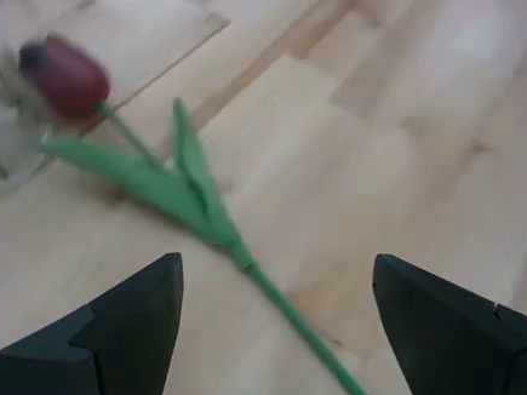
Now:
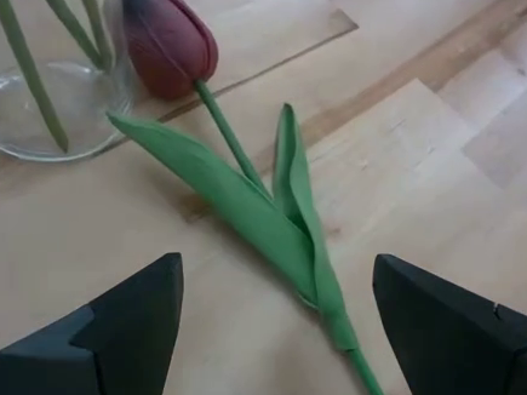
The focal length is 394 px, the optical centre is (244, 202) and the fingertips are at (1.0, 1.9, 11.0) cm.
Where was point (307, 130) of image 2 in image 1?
[197, 116]
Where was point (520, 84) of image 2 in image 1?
[374, 34]
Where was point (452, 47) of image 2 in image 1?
[313, 20]
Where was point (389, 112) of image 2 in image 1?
[264, 85]
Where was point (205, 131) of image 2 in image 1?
[114, 138]
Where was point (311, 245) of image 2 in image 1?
[203, 199]
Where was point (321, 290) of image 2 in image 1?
[219, 229]
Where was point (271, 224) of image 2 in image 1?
[176, 194]
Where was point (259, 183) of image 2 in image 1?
[163, 167]
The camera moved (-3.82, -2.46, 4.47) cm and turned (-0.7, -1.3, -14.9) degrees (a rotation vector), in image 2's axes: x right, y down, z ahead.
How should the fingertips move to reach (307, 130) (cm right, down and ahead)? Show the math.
In image 1: (197, 116)
Lens distortion: small
Without the rotation = (197, 116) rotated by (0.7, 1.3, 14.9) degrees = (230, 103)
Disparity in x = 230 - 307 = -77 px
Pixels from centre = 230 - 244 = -14 px
Depth = (focal length * move right - pixels from centre * move ahead) / disparity = (394 * (-3.82) - (-14) * 4.47) / (-77) = (-1505.08 - (-62.58)) / (-77) = -1442.5 / (-77) = 18.7 cm
Right of the camera = (x - centre x) * depth / focal length = (307 - 244) * 18.7 / 394 = 3.0 cm
Down from the camera = (y - centre y) * depth / focal length = (130 - 202) * 18.7 / 394 = -3.4 cm
From the fingertips = (right, down, depth) - fingertips = (3.0, -3.4, 18.7) - (1.0, 1.9, 11.0) = (2.0, -5.3, 7.7) cm
If I closed now, would that point be between the fingertips? no
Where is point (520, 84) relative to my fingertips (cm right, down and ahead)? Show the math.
In image 1: (374, 34)
Lens distortion: small
Without the rotation = (374, 34) rotated by (0.7, 1.3, 14.9) degrees = (425, 68)
Disparity in x = 425 - 520 = -95 px
Pixels from centre = 425 - 244 = 181 px
Depth = (focal length * move right - pixels from centre * move ahead) / disparity = (394 * (-3.82) - 181 * 4.47) / (-95) = (-1505.08 - 809.07) / (-95) = -2314.15 / (-95) = 24.4 cm
Right of the camera: about 17.3 cm
Down from the camera: about -7.5 cm
From the fingertips = (right, down, depth) - fingertips = (17.3, -7.5, 24.4) - (1.0, 1.9, 11.0) = (16.3, -9.4, 13.4) cm
If I closed now, would that point be between the fingertips? no
